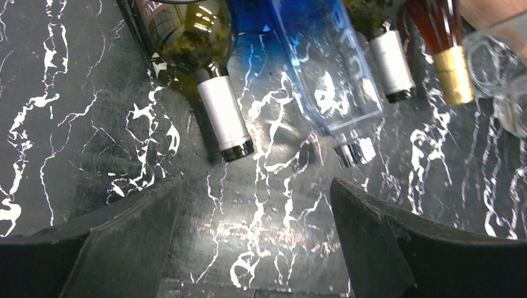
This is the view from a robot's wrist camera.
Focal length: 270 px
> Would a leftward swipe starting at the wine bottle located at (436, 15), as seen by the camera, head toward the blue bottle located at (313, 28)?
yes
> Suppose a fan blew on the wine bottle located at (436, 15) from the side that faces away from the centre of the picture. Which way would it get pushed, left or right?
left
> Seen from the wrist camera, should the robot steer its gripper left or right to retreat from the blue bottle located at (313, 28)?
left
